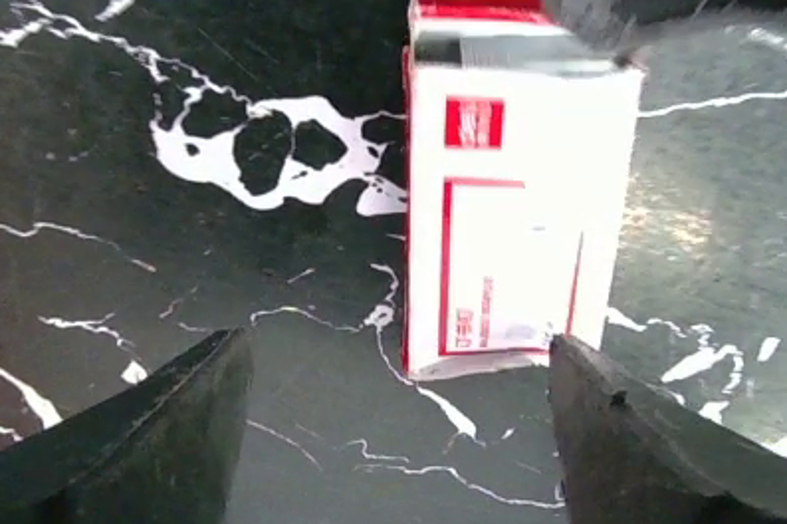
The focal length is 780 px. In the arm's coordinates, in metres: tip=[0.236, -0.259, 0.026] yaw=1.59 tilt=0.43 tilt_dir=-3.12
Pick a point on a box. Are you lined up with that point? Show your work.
Box: pixel (518, 116)
Where the gripper would land: (395, 326)
Offset right in the image ≈ 0.020 m
Offset up in the image ≈ 0.047 m
Image right, in the arm's axes = (cos(yaw), sin(yaw)) = (cos(1.59), sin(1.59)) = (-0.019, 1.000)
Image up, in the arm's axes = (-sin(yaw), cos(yaw)) = (-1.000, -0.019)
Move = offset right × image right + offset up × image up = 0.020 × (-0.019, 1.000) + 0.047 × (-1.000, -0.019) = (-0.047, 0.019) m
Target = tip + move = (0.236, -0.259) + (-0.047, 0.019) = (0.189, -0.240) m
Length of the move = √((-0.047)² + 0.019²) = 0.051 m
Lined up (within 0.02 m)? 0.051 ≥ 0.02, so no
